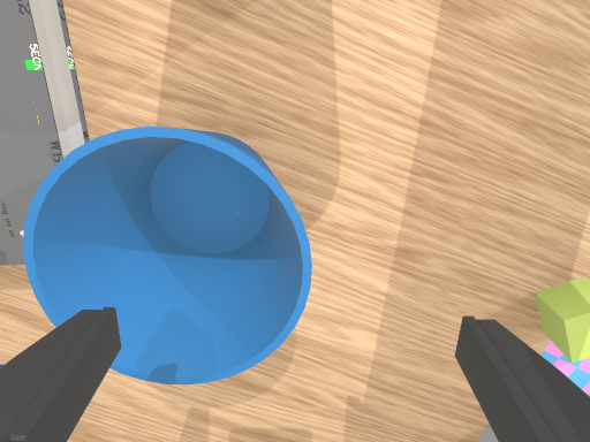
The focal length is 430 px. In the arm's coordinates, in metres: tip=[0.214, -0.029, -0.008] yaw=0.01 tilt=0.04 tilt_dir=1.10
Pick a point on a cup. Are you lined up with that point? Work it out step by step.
Cup: pixel (171, 251)
Where the gripper would land: (288, 223)
Gap right in the image ≈ -0.056 m
Gap up in the image ≈ -0.034 m
Image right, in the arm's axes = (cos(yaw), sin(yaw)) = (cos(0.01), sin(0.01)) = (1.000, 0.010)
Image up, in the arm's axes = (-sin(yaw), cos(yaw)) = (-0.010, 1.000)
Move = gap right × image right + gap up × image up = -0.056 × (1.000, 0.010) + (-0.034) × (-0.010, 1.000) = (-0.056, -0.035) m
Target = tip + move = (0.214, -0.029) + (-0.056, -0.035) = (0.158, -0.064) m
Distance to move = √((-0.056)² + (-0.035)²) = 0.066 m
Lined up (within 0.02 m)? 0.066 ≥ 0.02, so no
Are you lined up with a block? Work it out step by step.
Block: pixel (567, 317)
Where the gripper would land: (288, 223)
Gap right in the image ≈ 0.139 m
Gap up in the image ≈ -0.059 m
Image right, in the arm's axes = (cos(yaw), sin(yaw)) = (cos(0.01), sin(0.01)) = (1.000, 0.010)
Image up, in the arm's axes = (-sin(yaw), cos(yaw)) = (-0.010, 1.000)
Move = gap right × image right + gap up × image up = 0.139 × (1.000, 0.010) + (-0.059) × (-0.010, 1.000) = (0.140, -0.058) m
Target = tip + move = (0.214, -0.029) + (0.140, -0.058) = (0.354, -0.087) m
Distance to move = √(0.140² + (-0.058)²) = 0.152 m
Lined up (within 0.02 m)? 0.152 ≥ 0.02, so no
